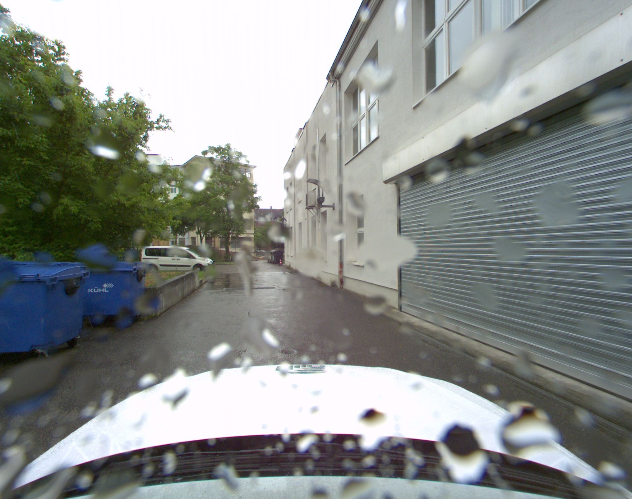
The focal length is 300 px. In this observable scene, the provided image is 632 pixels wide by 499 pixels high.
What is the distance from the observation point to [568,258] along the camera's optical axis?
12.6 ft

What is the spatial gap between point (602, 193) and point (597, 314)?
132cm

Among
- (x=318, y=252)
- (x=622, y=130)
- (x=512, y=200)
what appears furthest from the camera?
(x=318, y=252)

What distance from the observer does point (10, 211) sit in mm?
7660

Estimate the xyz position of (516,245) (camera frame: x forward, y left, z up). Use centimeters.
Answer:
(454, -285, 5)

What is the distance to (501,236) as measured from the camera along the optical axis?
483 centimetres

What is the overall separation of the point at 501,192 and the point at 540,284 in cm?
141

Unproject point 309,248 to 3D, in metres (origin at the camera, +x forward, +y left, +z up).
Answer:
(17.26, 0.43, 0.07)

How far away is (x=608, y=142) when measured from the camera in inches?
135

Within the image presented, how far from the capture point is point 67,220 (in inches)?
329

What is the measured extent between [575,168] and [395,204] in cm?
426

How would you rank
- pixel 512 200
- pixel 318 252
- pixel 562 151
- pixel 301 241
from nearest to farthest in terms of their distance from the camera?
pixel 562 151, pixel 512 200, pixel 318 252, pixel 301 241

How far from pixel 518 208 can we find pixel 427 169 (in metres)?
2.36

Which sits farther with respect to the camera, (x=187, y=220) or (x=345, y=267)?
(x=187, y=220)

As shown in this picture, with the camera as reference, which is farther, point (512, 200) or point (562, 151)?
point (512, 200)

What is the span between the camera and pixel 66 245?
886 centimetres

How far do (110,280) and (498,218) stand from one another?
274 inches

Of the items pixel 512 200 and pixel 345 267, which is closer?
pixel 512 200

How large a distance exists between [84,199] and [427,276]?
10114 mm

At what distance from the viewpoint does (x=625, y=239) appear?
332 cm

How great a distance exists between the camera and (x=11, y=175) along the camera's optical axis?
7.36 meters

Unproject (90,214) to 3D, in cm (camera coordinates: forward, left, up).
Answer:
(829, 655, 101)

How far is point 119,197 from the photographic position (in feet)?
28.1
